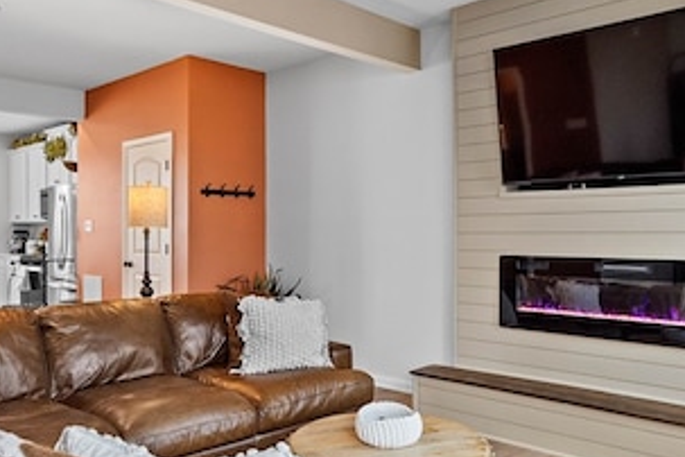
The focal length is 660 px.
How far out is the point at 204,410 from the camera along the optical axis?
3048 millimetres

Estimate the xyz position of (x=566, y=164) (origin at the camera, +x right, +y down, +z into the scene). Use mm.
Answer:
(1302, -379, 3869)

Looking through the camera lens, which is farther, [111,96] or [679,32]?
[111,96]

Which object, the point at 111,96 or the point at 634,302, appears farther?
the point at 111,96

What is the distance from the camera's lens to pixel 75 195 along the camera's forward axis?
693cm

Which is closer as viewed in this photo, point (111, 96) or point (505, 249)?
point (505, 249)

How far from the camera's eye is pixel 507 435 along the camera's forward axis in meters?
3.91

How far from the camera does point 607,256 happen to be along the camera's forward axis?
3.81m

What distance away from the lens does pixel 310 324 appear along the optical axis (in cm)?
383

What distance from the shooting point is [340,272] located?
5.42 m

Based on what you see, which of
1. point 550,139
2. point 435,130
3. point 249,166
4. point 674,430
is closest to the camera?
point 674,430

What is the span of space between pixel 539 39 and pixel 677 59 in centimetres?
83

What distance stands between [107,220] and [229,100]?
1662 millimetres

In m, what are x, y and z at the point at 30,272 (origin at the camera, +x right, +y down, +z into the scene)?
(-3.62, 0.50, 7.63)

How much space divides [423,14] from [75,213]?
14.1 ft

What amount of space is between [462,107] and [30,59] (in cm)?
352

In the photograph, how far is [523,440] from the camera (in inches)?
151

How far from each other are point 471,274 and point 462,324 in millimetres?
343

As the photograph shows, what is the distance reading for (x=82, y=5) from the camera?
4.10 metres

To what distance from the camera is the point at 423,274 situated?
4.85 metres

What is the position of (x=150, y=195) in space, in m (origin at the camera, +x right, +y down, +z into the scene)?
(-1.32, -0.23, 4.51)

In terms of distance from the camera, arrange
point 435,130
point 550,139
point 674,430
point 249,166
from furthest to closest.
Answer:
point 249,166, point 435,130, point 550,139, point 674,430

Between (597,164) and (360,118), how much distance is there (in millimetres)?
2040
